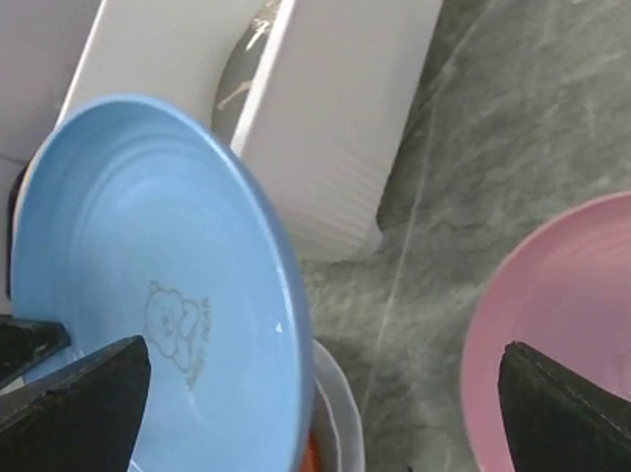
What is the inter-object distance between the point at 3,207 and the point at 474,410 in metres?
0.892

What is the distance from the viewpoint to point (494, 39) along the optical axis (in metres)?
0.462

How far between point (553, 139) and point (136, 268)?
27.8cm

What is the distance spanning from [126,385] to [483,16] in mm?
433

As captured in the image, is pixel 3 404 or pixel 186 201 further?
pixel 186 201

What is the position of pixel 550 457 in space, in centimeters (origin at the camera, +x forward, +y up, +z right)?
(10.7, -4.1, 4.3)

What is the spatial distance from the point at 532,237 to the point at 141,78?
1.259ft

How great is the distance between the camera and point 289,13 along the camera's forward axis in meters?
0.349

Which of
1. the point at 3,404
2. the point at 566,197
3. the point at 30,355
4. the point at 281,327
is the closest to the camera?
the point at 3,404

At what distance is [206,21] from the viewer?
60.3 cm

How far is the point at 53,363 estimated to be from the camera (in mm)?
321

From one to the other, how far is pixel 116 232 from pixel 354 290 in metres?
0.226

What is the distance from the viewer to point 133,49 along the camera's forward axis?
0.567m

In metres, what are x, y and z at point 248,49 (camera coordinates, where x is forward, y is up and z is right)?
(0.593, 0.175, -0.063)

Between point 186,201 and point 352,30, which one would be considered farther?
point 352,30

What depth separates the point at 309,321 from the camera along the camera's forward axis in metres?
0.198

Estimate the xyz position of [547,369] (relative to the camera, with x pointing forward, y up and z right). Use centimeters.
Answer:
(11.6, -2.6, 4.6)

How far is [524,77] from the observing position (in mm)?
433

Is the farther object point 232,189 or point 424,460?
point 424,460

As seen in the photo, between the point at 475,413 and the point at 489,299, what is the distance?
0.068m

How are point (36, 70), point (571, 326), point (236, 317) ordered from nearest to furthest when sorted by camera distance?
1. point (236, 317)
2. point (571, 326)
3. point (36, 70)

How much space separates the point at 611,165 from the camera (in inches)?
14.47

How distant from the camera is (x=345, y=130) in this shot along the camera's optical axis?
408 mm
